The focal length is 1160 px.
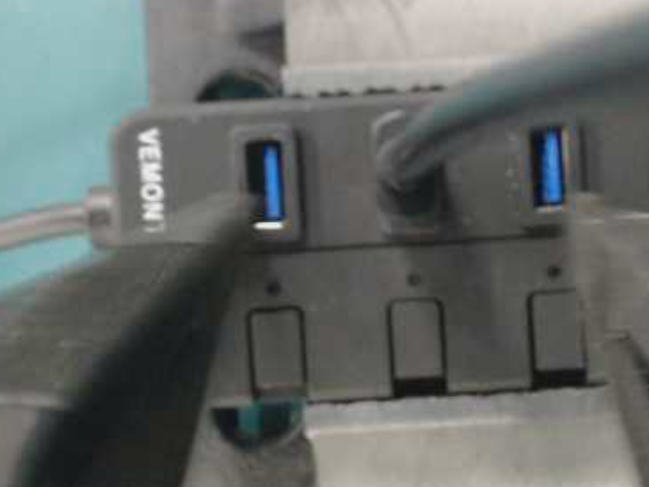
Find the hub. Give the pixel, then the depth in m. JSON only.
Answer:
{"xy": [548, 214], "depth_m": 0.166}

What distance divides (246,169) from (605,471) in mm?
69

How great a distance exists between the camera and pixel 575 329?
0.168 meters

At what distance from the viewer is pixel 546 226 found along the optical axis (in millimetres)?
168

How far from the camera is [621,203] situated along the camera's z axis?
0.565ft

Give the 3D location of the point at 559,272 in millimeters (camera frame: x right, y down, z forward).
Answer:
(35, 4, 168)

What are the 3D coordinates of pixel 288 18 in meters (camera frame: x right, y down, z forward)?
(-0.005, -0.033, 0.172)

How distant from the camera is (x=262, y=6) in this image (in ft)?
0.692

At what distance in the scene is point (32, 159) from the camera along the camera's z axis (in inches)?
9.10

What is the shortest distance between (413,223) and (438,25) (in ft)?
0.097

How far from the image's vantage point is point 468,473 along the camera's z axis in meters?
0.171

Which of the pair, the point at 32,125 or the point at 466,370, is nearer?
the point at 466,370

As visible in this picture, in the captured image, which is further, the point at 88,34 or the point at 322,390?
the point at 88,34

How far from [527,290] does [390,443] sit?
30 mm

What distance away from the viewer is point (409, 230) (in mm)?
168

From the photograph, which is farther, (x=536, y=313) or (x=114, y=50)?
(x=114, y=50)

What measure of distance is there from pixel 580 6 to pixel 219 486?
0.367 ft

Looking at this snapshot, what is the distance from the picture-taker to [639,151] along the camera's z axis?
16.9 cm
